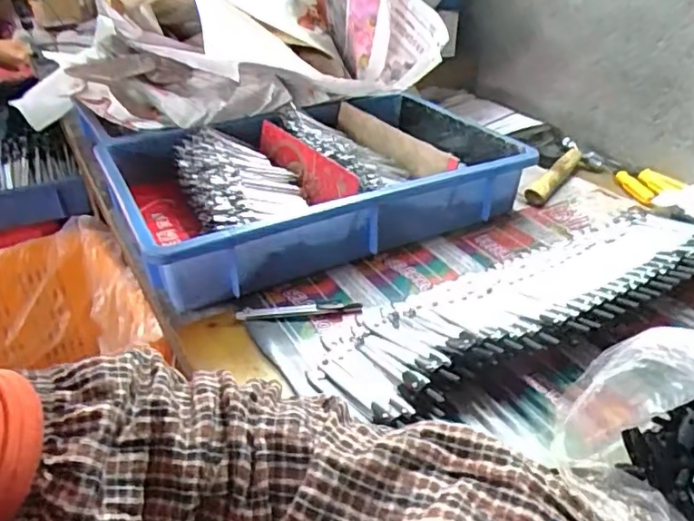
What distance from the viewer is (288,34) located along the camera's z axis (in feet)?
2.682

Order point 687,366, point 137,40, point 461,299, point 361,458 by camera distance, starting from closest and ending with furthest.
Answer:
point 361,458 < point 687,366 < point 461,299 < point 137,40

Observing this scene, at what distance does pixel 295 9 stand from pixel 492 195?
1.464 feet

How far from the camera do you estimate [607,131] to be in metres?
0.803

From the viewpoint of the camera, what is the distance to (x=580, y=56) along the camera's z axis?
779 mm

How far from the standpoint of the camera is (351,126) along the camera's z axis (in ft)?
2.490

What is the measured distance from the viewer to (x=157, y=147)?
2.339 ft

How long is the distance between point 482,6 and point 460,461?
2.521 feet

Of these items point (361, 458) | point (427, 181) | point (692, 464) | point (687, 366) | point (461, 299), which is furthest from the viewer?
point (427, 181)

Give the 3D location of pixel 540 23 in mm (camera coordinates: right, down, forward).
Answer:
(273, -335, 823)

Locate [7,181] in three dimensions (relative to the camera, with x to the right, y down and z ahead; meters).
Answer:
(-0.590, -0.136, 1.011)

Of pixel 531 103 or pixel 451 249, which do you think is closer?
pixel 451 249

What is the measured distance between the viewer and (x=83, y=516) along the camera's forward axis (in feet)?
0.727

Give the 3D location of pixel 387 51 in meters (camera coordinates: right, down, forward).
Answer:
(0.052, -0.265, 0.736)

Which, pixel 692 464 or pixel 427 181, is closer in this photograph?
pixel 692 464

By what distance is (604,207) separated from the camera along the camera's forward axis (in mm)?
681

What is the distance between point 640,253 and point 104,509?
486mm

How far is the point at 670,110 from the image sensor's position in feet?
2.317

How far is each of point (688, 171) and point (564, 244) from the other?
22.5cm

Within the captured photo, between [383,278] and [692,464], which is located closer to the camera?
[692,464]

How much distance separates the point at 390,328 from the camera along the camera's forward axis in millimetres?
489

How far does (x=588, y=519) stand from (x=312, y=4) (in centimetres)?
83.8

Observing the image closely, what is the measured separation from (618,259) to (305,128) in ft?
1.260
